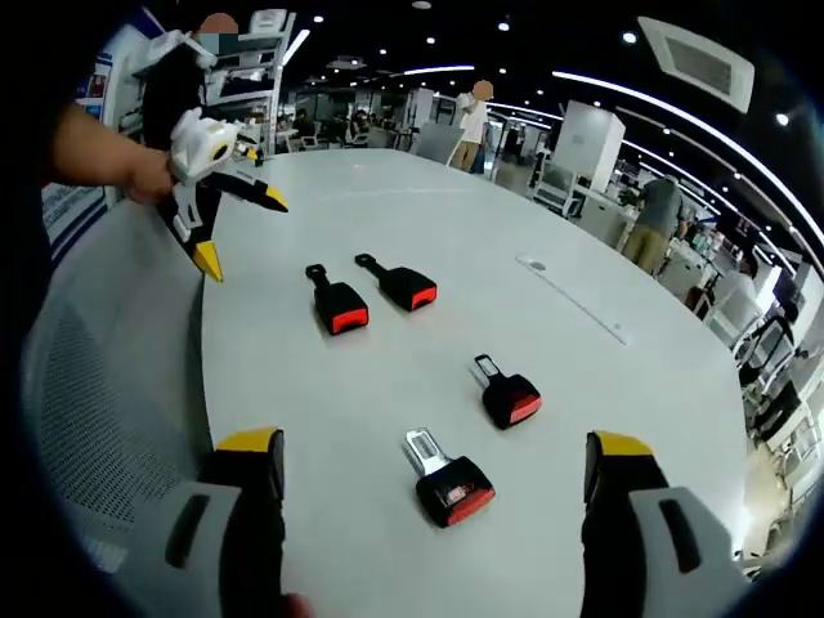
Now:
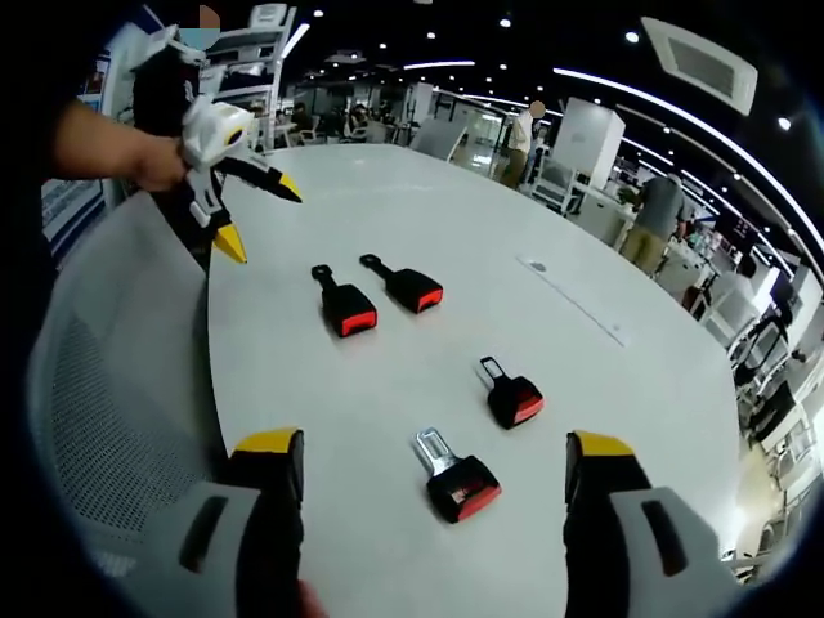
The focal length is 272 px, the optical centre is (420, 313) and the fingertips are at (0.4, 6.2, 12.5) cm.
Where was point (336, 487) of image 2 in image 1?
[323, 488]
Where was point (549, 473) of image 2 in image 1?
[547, 475]
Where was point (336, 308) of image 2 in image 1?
[328, 306]
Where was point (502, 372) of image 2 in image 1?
[498, 370]
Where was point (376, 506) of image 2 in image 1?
[364, 509]
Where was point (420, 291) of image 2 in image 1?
[413, 289]
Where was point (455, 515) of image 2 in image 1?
[445, 519]
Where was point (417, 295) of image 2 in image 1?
[411, 293]
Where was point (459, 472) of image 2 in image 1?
[450, 473]
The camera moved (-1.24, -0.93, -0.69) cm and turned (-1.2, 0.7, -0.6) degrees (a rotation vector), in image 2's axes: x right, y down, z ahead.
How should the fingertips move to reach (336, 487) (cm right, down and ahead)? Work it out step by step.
Same point in image 1: (323, 488)
Lens distortion: too large to triangulate
Estimated depth ≈ 18.2 cm
Right of the camera ≈ -6.8 cm
Down from the camera ≈ 14.2 cm
Offset = (right, down, depth) − fingertips = (-6.8, 14.2, 18.2) − (0.4, 6.2, 12.5) = (-7.2, 8.0, 5.7) cm
Between the fingers? no
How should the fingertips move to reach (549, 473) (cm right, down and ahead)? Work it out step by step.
Same point in image 1: (547, 475)
Lens distortion: too large to triangulate
Estimated depth ≈ 21.5 cm
Right of the camera ≈ 12.8 cm
Down from the camera ≈ 15.9 cm
Offset = (right, down, depth) − fingertips = (12.8, 15.9, 21.5) − (0.4, 6.2, 12.5) = (12.4, 9.7, 9.0) cm
Between the fingers? no
